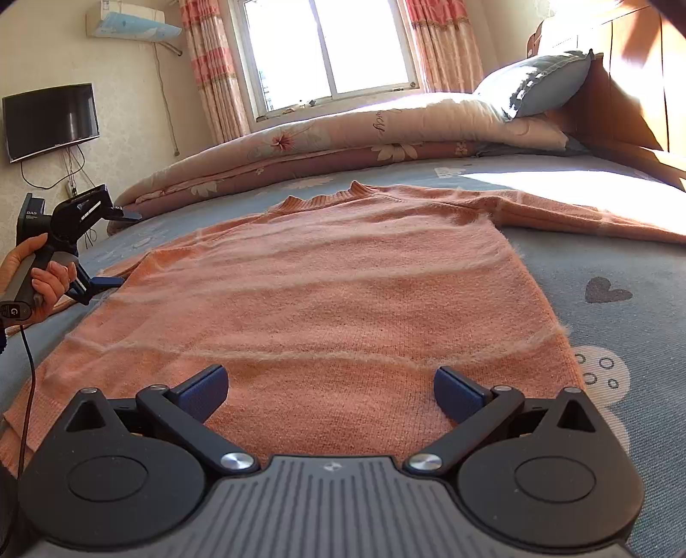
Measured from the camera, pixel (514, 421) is 0.076 m away.
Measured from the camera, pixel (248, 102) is 2.389 m away.
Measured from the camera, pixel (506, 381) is 0.132 m away.
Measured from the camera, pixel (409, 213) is 0.375 m away.
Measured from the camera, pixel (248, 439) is 0.135 m away.
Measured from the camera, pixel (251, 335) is 0.214 m away.
